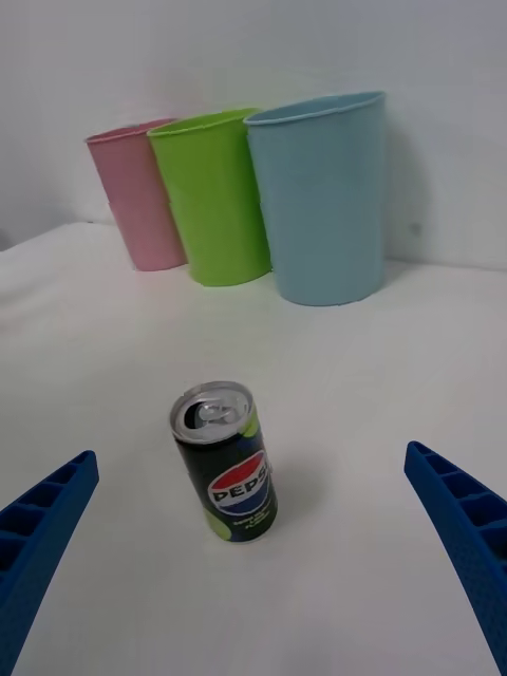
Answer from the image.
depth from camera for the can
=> about 22.7 cm
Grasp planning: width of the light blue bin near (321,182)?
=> about 14.1 cm
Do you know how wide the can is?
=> about 4.8 cm
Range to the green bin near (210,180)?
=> about 54.5 cm
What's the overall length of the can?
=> about 11.0 cm
